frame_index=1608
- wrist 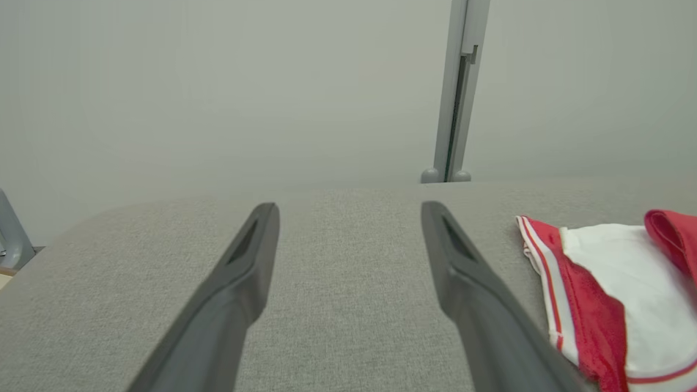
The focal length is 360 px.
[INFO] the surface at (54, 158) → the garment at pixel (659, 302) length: 96.7cm
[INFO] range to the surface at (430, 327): 26.0cm
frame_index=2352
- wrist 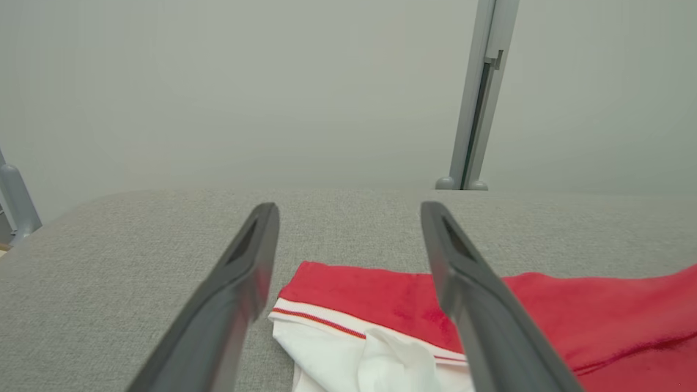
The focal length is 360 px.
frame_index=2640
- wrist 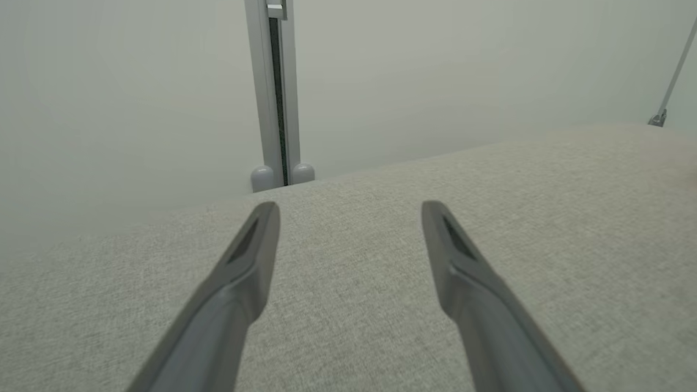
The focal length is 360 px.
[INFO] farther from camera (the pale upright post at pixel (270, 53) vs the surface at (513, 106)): The surface at (513, 106)
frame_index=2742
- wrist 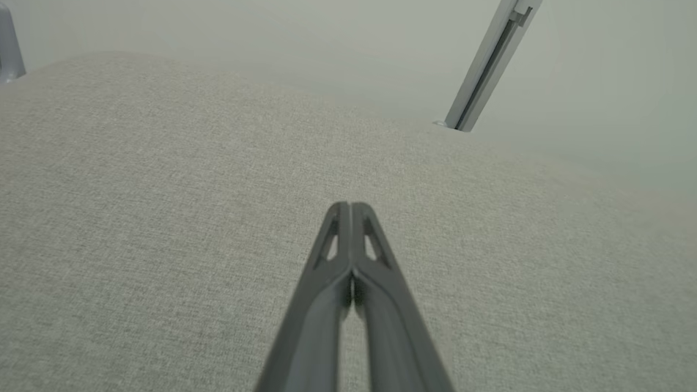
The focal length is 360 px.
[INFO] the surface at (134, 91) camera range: 34.4cm
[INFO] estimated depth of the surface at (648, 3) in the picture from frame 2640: 74.4cm
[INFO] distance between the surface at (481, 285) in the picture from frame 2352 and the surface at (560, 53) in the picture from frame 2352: 70.7cm
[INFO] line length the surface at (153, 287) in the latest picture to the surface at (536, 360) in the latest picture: 22.4cm
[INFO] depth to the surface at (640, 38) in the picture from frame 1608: 65.5cm
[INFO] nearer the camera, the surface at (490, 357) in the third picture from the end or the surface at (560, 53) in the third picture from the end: The surface at (490, 357) in the third picture from the end
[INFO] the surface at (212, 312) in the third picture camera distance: 6.7cm
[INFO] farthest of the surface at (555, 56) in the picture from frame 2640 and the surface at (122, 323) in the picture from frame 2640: The surface at (555, 56) in the picture from frame 2640
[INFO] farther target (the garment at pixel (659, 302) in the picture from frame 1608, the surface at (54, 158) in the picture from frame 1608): The surface at (54, 158) in the picture from frame 1608
